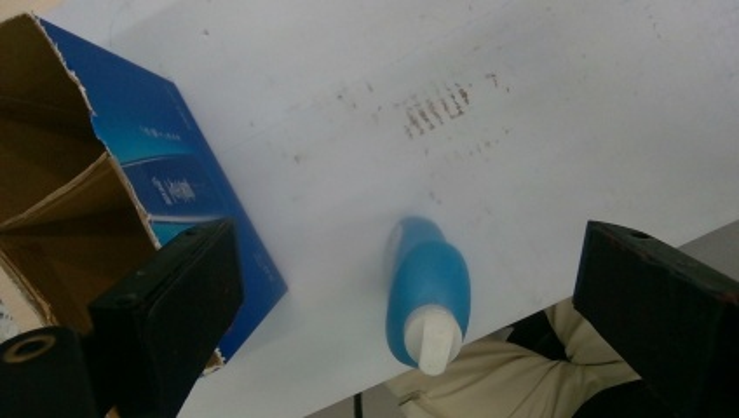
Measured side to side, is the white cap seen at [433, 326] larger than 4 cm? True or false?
false
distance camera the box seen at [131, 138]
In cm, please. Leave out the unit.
24.9
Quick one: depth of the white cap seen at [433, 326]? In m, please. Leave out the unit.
0.194
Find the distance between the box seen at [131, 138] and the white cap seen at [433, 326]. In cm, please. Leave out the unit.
22.5
